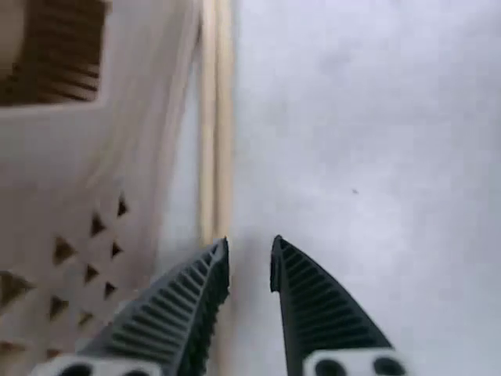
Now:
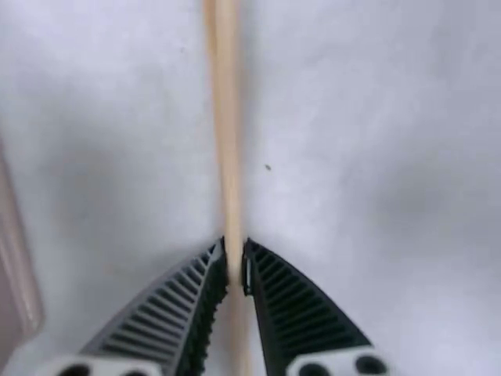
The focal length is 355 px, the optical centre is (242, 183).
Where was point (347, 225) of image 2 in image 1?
[405, 260]
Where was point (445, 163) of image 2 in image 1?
[495, 224]
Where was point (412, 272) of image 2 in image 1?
[451, 322]
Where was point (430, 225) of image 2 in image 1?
[474, 279]
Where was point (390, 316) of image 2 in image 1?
[423, 363]
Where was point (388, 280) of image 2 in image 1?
[429, 324]
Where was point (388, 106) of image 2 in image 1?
[458, 165]
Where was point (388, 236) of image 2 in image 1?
[437, 280]
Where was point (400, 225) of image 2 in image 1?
[449, 272]
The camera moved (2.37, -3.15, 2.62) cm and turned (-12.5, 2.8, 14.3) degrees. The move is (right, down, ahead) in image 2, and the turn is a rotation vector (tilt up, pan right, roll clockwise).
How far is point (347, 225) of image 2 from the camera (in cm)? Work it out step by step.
Match in image 1: (405, 260)
Lens distortion: small
With the camera's turn undone = (405, 260) rotated by (12.5, -2.8, -14.3) degrees = (387, 142)
Parallax in y = 142 - 225 = -83 px
Pixels from centre = 142 - 183 = -41 px
Depth = (focal length · move down - pixels from centre · move ahead) / parallax = (355 · (-3.15) - (-41) · 2.62) / (-83) = (-1118.25 - (-107.42)) / (-83) = -1010.83 / (-83) = 12.2 cm
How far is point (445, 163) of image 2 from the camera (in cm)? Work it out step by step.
Match in image 1: (495, 224)
Lens distortion: small
With the camera's turn undone = (495, 224) rotated by (12.5, -2.8, -14.3) degrees = (467, 86)
Parallax in y = 86 - 163 = -77 px
Pixels from centre = 86 - 183 = -97 px
Depth = (focal length · move down - pixels from centre · move ahead) / parallax = (355 · (-3.15) - (-97) · 2.62) / (-77) = (-1118.25 - (-254.14)) / (-77) = -864.11 / (-77) = 11.2 cm
